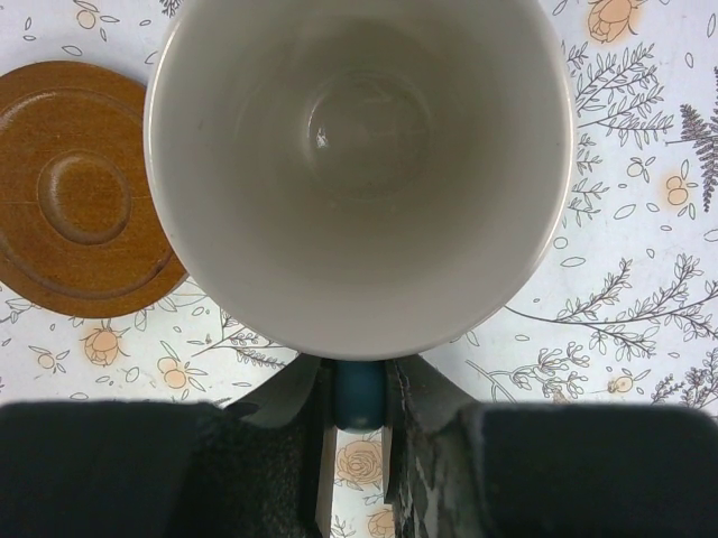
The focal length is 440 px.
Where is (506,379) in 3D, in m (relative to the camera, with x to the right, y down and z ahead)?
(0.071, 0.052, 0.217)

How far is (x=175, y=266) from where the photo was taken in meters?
0.193

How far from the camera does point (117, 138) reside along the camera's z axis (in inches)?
7.20

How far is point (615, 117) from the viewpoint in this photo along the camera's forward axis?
191 millimetres

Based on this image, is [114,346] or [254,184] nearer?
[254,184]

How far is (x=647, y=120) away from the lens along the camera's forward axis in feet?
0.628

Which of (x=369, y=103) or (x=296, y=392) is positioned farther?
(x=369, y=103)

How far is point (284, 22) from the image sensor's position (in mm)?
98

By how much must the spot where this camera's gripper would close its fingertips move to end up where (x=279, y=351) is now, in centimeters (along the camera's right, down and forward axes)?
(-4.0, 1.9, 6.4)

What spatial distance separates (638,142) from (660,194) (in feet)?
0.085

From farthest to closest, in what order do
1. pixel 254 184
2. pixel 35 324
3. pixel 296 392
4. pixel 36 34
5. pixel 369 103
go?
pixel 35 324
pixel 36 34
pixel 369 103
pixel 254 184
pixel 296 392

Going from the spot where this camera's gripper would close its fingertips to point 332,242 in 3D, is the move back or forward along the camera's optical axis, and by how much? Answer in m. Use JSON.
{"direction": "back", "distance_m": 0.032}

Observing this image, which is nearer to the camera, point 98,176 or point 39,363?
point 98,176

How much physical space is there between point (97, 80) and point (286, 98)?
0.345 ft

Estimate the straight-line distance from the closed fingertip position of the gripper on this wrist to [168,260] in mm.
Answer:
99

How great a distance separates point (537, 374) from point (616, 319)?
0.046 metres

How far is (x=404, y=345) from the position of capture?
3.76 inches

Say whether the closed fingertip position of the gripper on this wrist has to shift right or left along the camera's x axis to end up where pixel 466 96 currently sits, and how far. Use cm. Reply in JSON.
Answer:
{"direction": "right", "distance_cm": 2.7}

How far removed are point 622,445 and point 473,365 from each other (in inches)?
7.45

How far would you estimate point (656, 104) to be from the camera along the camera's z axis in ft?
0.623

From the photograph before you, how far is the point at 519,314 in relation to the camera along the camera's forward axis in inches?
8.26

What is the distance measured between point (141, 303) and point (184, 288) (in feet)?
0.064

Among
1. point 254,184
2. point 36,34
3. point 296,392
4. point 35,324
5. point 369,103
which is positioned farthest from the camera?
point 35,324

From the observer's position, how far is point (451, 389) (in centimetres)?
8.5

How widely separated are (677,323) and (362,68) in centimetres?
19.1

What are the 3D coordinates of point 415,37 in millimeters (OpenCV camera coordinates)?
(13, -61, 111)

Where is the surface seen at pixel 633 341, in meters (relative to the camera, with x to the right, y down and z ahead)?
(0.132, 0.033, 0.213)
